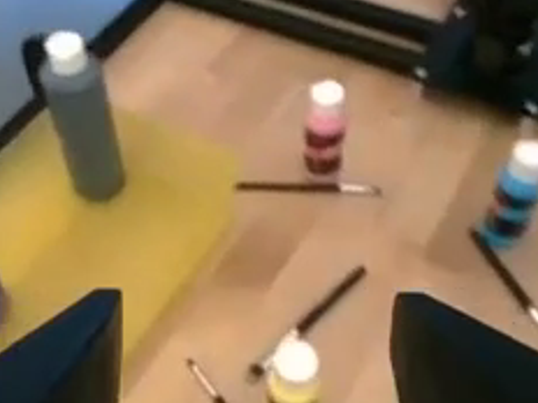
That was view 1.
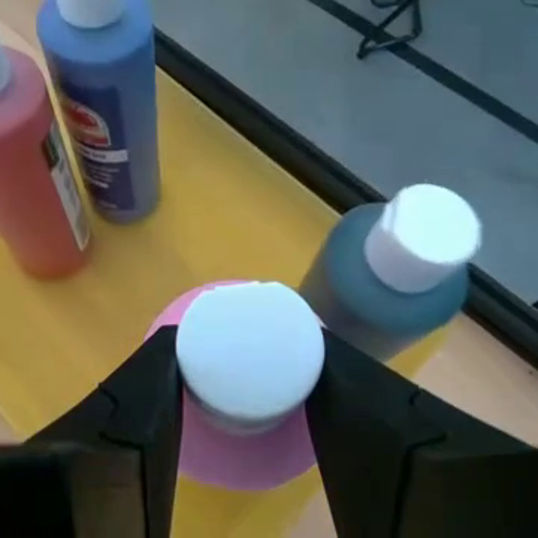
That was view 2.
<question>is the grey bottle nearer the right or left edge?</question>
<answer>Right</answer>
